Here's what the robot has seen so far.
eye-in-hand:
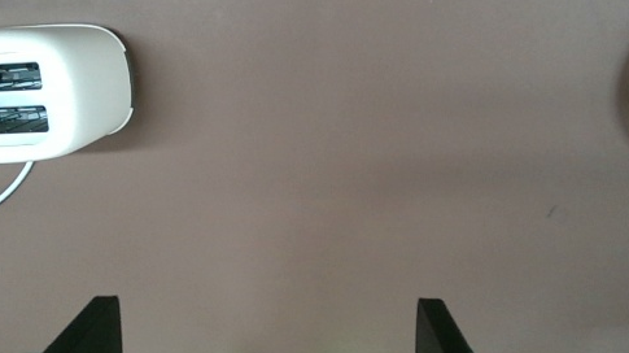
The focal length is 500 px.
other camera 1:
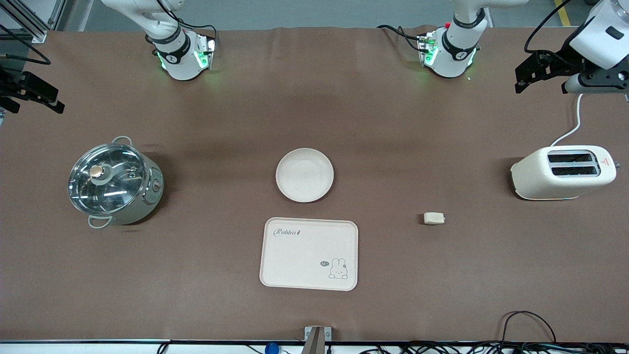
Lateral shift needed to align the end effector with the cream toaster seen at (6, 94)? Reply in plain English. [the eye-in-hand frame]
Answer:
The sideways correction needed to align the end effector with the cream toaster seen at (6, 94) is 0.277 m to the left.
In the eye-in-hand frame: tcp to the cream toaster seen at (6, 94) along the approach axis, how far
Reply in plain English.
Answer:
Only counting the approach direction, the cream toaster seen at (6, 94) is forward of the fingertip plane by 0.331 m.
